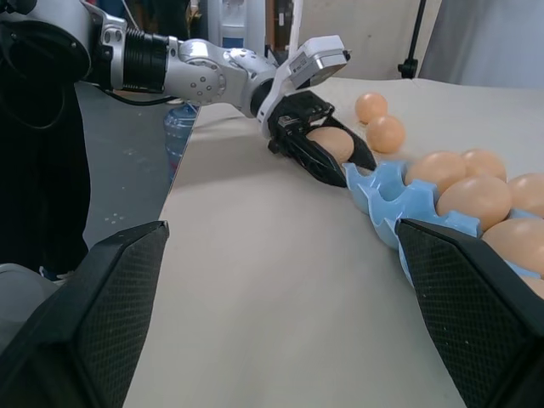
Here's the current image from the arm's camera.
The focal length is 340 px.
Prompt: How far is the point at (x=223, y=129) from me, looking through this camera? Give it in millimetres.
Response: It's roughly 408mm from the lens.

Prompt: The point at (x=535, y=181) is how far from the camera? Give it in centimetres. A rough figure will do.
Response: The camera is 24cm from the point at (x=535, y=181).

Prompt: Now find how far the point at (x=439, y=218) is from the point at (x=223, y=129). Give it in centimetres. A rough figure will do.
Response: ~27cm

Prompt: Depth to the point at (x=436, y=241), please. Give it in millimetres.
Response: Looks like 81mm.

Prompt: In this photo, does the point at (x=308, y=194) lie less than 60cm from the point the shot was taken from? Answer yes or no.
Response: Yes.

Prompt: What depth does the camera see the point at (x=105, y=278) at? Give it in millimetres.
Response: Roughly 65mm.

